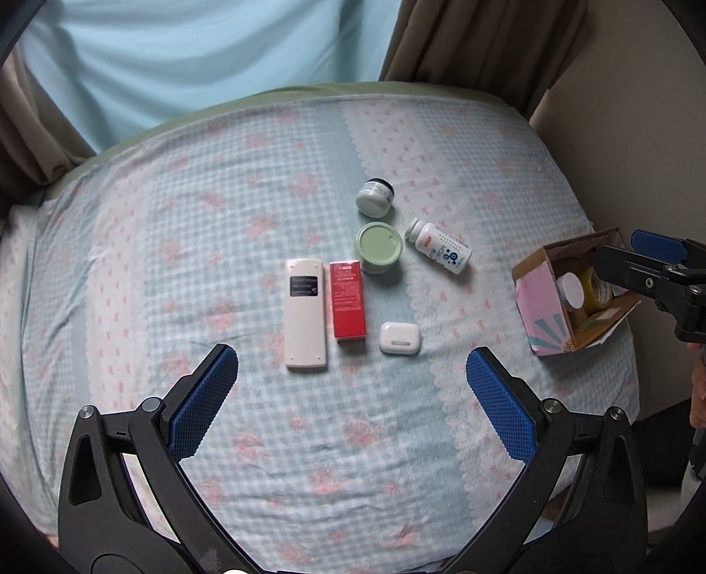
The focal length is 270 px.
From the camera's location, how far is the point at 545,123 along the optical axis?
0.70 metres

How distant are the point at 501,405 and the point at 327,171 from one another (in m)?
0.47

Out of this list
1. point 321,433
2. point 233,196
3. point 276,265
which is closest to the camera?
point 321,433

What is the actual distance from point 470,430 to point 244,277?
0.41 metres

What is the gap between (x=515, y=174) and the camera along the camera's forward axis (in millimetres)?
523

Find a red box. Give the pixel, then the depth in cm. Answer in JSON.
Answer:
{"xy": [349, 299], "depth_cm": 35.7}

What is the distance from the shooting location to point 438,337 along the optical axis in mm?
385

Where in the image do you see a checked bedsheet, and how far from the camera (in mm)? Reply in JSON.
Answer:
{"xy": [221, 247], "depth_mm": 402}

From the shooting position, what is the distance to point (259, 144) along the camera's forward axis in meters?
0.48

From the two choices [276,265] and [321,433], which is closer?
[321,433]

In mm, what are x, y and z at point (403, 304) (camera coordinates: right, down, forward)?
(74, 51, 402)

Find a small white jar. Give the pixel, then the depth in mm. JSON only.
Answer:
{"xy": [374, 197], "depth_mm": 409}

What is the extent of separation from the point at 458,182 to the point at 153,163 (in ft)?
2.16

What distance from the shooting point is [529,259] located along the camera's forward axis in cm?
38.0

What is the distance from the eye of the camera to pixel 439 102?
22.90 inches

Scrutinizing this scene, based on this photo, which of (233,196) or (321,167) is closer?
(233,196)

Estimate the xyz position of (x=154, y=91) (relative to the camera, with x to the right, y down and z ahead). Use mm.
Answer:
(-644, -581, 555)

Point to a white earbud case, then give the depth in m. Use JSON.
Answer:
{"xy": [399, 338], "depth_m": 0.365}

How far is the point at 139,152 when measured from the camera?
0.45m

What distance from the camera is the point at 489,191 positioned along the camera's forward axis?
1.617 feet

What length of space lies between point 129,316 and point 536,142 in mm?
1039

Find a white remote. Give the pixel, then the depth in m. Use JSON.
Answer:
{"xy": [306, 314], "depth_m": 0.366}

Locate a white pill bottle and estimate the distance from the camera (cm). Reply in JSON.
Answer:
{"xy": [438, 252], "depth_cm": 40.1}
